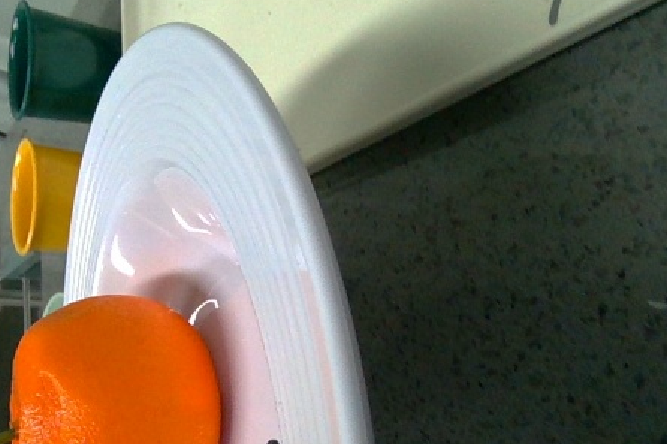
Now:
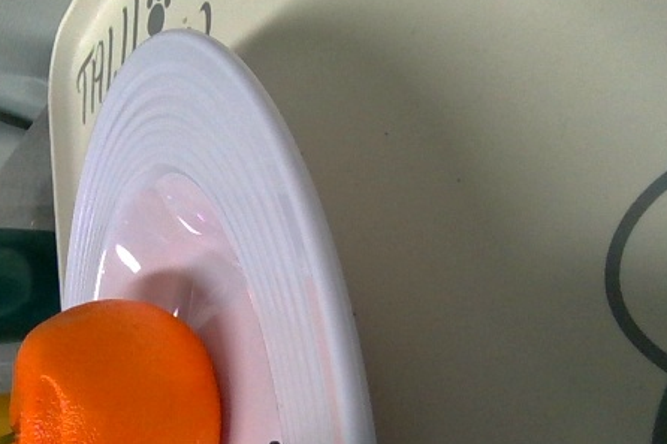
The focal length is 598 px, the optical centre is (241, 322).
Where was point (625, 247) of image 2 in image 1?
out of view
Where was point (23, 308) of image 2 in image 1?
[90, 82]
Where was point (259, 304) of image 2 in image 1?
moved
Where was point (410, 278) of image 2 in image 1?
out of view
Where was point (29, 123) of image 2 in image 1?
out of view
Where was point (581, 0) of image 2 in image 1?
out of view
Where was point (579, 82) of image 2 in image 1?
out of view
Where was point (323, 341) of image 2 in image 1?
moved
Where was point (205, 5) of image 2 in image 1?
out of view
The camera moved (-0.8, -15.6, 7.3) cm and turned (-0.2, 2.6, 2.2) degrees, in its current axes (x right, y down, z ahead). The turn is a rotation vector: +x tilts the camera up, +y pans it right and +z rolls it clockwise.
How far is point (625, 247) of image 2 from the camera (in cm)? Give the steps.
Match in image 1: out of view, so can't triangulate
Depth ~ 9.4 cm
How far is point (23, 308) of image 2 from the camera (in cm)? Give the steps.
Match in image 1: (90, 82)
Lens distortion: small
Corrected for the turn = (90, 82) rotated by (0.2, -2.6, -2.2) degrees = (51, 83)
Disparity in y = 83 - 308 = -225 px
Pixels from centre = 83 - 322 = -239 px
Depth = (focal length * move down - pixels from centre * move ahead) / disparity = (598 * (-15.6) - (-239) * 7.3) / (-225) = (-9328.8 - (-1744.7)) / (-225) = -7584.1 / (-225) = 33.7 cm
